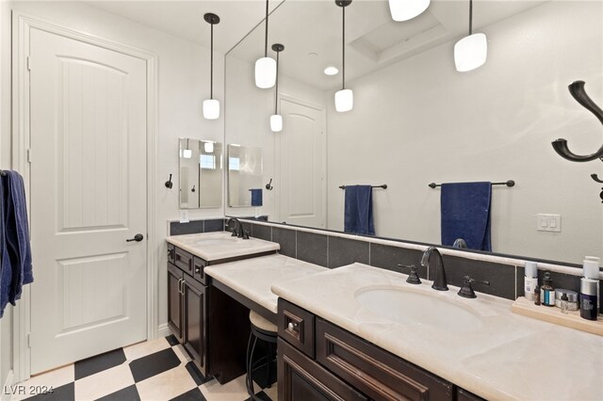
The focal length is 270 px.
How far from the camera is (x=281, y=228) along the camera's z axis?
79.0 inches

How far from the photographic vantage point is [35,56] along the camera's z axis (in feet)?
5.98

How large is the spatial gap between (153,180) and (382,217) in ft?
6.37

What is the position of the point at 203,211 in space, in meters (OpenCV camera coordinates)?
(-0.95, 0.11, 2.60)

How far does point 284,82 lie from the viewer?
2078 millimetres

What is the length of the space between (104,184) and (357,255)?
6.56 feet

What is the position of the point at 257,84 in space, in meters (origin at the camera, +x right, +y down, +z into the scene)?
(-0.31, -0.82, 1.90)

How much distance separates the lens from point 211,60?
2.61m

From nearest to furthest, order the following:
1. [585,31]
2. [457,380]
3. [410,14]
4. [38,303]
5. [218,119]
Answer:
1. [457,380]
2. [585,31]
3. [410,14]
4. [38,303]
5. [218,119]

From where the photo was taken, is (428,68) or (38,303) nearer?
(428,68)

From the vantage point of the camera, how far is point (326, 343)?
88 centimetres

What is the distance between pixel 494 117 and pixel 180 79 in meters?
2.46

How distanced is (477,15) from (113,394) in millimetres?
2779

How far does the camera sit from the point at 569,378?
21.7 inches

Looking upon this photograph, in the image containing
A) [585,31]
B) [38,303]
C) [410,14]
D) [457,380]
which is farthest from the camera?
[38,303]

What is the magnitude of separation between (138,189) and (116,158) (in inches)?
11.3

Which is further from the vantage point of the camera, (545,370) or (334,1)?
(334,1)

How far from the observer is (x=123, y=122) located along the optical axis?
85.6 inches

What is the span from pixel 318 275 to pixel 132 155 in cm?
191

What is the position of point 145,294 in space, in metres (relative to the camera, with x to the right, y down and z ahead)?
(-1.34, 0.80, 2.30)

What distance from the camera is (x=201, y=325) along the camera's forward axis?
1.73 metres

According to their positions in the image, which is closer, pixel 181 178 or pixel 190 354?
pixel 190 354

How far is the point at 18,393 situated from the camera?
1.69 m
